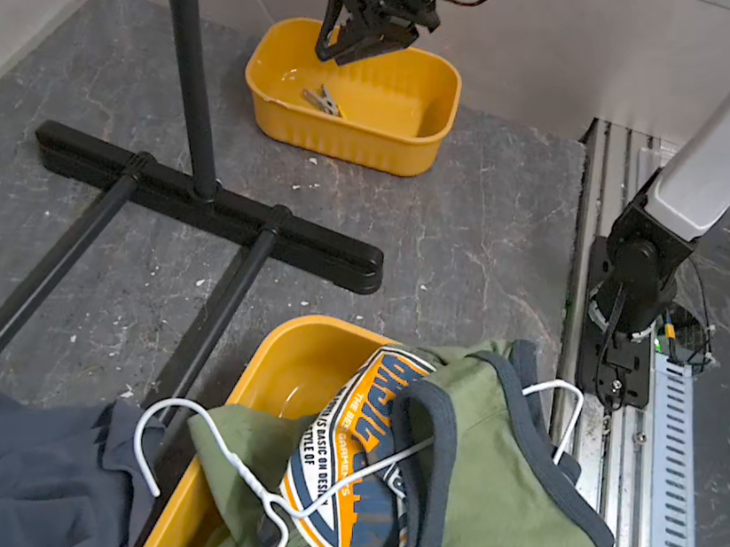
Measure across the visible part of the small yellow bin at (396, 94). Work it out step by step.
Real size ≈ 25.9 cm
Edge pixels: (246, 67), (451, 124)
Apparent size = √((451 - 246)² + (124 - 67)²) = 213 px
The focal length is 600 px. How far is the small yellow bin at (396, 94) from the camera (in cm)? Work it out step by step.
Distance from the camera = focal length × real size / apparent size = 600 × 25.9 / 213 = 73.0 cm
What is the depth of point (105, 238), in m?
0.603
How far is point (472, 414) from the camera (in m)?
0.373
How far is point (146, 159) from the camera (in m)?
0.619
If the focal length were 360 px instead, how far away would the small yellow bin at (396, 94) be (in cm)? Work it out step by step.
Distance from the camera = focal length × real size / apparent size = 360 × 25.9 / 213 = 43.8 cm
